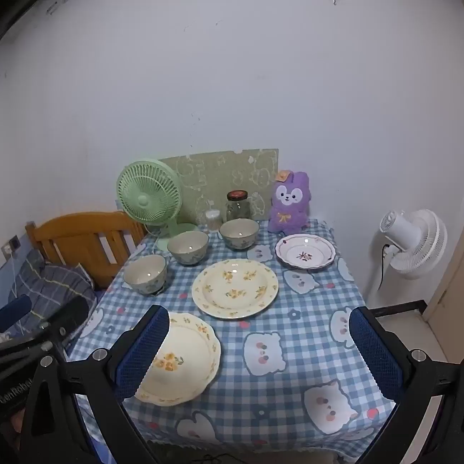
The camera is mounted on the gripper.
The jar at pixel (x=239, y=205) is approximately 7.7 cm in width.
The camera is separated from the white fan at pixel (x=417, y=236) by 65.5 cm.
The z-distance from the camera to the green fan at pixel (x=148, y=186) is 53.4 cm.
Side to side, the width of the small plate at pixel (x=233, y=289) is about 20.4 cm.
